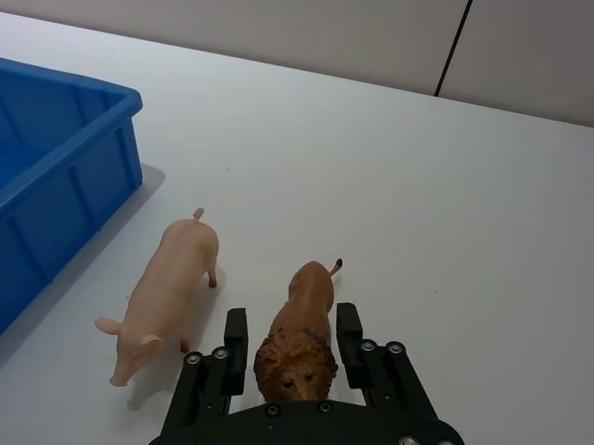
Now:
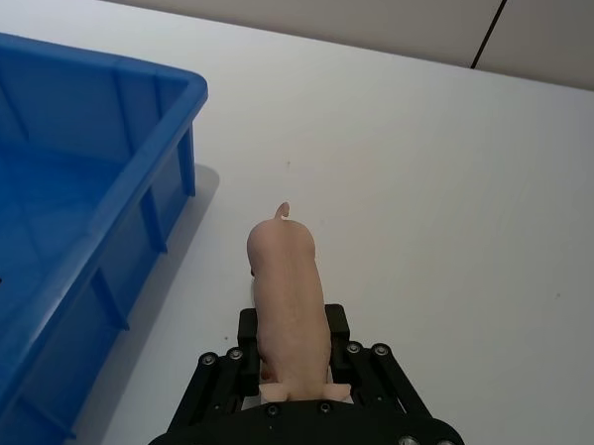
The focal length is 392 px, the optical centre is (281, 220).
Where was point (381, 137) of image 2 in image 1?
[321, 152]
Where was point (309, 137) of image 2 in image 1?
[256, 149]
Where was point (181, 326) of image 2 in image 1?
[97, 286]
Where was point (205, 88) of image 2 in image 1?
[140, 100]
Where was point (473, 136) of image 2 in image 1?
[411, 155]
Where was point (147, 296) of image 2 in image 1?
[77, 262]
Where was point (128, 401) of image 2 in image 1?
[38, 334]
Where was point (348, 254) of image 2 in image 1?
[255, 245]
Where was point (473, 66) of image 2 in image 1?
[436, 94]
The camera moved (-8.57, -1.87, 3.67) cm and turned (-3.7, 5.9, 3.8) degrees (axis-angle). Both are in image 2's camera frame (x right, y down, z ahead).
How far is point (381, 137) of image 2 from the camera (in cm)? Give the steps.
Same point in image 1: (321, 152)
Lens distortion: small
Without the rotation = (321, 152) rotated by (3.7, -5.9, -3.8) degrees = (275, 125)
Shift in x = 275 − 381 = -106 px
Pixels from centre = 275 − 281 = -6 px
Depth = (focal length × move right − pixels from centre × move ahead) / shift = (392 × (-8.57) − (-6) × 3.67) / (-106) = (-3359.44 − (-22.02)) / (-106) = -3337.42 / (-106) = 31.5 cm
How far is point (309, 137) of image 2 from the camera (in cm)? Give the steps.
Same point in image 1: (256, 149)
Lens distortion: small
Without the rotation = (256, 149) rotated by (3.7, -5.9, -3.8) degrees = (209, 125)
Shift in x = 209 − 309 = -100 px
Pixels from centre = 209 − 281 = -72 px
Depth = (focal length × move right − pixels from centre × move ahead) / shift = (392 × (-8.57) − (-72) × 3.67) / (-100) = (-3359.44 − (-264.24)) / (-100) = -3095.2 / (-100) = 31.0 cm
